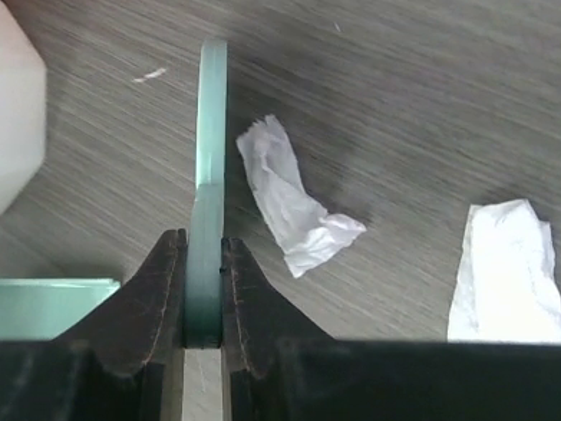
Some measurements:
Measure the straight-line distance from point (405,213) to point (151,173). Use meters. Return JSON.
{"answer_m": 0.146}
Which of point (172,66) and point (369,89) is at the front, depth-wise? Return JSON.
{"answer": "point (369,89)"}
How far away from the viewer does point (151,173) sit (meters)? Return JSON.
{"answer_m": 0.324}
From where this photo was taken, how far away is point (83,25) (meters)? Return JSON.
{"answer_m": 0.329}
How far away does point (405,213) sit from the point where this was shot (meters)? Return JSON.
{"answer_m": 0.270}
